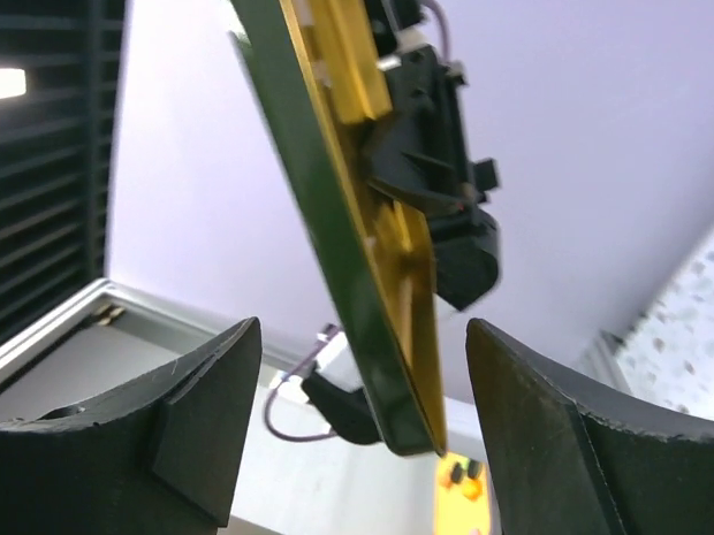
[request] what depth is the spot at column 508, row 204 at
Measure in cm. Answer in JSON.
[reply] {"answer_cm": 70.4}
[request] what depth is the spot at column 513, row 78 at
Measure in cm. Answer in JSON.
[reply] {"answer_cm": 61.8}
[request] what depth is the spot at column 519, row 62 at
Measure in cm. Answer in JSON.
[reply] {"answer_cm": 60.7}
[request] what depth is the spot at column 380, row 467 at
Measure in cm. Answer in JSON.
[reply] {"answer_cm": 289.4}
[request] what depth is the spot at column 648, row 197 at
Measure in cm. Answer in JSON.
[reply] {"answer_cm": 65.8}
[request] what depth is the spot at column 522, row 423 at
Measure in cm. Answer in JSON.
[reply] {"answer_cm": 9.3}
